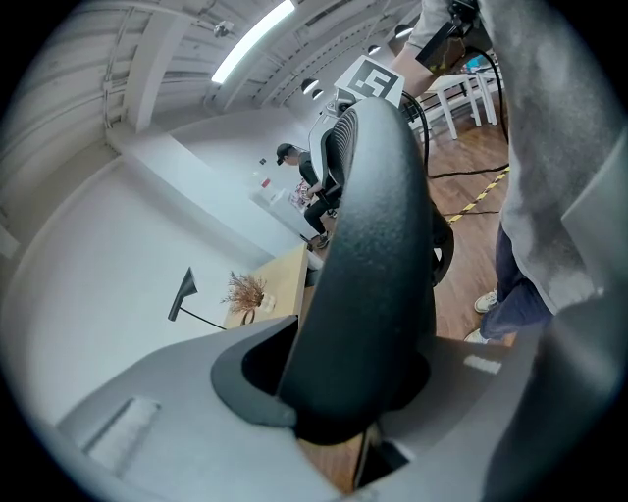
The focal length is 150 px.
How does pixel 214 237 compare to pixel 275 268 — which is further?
pixel 214 237

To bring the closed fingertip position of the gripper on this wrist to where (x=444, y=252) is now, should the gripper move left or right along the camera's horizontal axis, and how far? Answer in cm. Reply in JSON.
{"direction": "right", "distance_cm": 16.9}

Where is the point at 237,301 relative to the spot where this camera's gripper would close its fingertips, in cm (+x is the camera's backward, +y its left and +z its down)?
(-54.1, 39.6, 22.1)

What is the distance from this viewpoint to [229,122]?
212.0 centimetres

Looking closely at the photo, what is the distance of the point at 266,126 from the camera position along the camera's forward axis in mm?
3117

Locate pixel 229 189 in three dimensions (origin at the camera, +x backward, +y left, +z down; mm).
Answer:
(-1460, 984, -627)

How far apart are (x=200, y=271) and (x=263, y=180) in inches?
52.18

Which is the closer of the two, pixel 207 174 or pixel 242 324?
pixel 242 324

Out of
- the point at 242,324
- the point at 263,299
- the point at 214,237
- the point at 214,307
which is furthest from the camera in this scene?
the point at 214,237

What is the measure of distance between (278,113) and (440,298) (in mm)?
6289

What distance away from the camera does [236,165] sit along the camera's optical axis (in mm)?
2013

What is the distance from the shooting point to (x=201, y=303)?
1071 mm

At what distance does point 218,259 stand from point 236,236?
30.4 centimetres

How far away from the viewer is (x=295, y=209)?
6.648 feet

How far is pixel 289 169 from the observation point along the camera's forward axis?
10.469 ft

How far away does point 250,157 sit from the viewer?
2.331 metres

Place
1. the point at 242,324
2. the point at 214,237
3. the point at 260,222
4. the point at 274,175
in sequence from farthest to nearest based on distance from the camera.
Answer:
1. the point at 274,175
2. the point at 260,222
3. the point at 214,237
4. the point at 242,324

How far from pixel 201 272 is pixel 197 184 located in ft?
2.813

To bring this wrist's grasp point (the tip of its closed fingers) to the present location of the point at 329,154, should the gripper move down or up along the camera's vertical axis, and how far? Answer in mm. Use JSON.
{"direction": "up", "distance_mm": 197}

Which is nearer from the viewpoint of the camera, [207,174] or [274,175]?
[207,174]

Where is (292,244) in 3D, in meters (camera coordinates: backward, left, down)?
(-1.961, 0.324, -0.014)

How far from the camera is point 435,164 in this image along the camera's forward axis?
146.9cm

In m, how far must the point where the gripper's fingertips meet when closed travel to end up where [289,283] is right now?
0.691

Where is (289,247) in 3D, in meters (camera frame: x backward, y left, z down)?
(-1.891, 0.351, 0.025)

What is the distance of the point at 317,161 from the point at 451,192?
1678 millimetres

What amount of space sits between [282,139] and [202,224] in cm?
342.8

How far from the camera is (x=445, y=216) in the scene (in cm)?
108.0
